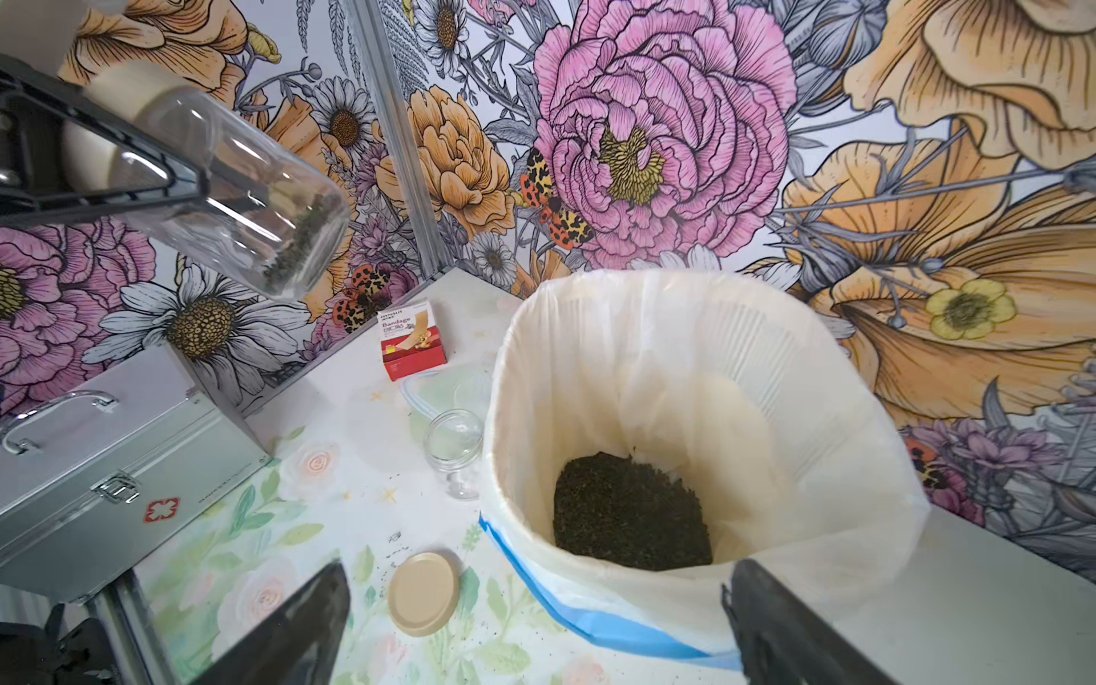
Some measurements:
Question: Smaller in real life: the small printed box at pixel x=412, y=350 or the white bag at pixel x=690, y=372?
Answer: small printed box

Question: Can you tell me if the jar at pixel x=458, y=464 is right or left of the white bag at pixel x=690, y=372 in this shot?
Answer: left

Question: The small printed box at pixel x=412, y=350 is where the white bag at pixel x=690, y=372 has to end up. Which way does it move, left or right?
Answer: left

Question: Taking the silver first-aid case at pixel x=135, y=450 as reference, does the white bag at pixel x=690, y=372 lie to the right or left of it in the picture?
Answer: right

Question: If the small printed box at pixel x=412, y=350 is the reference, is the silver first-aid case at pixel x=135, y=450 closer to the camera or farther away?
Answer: closer

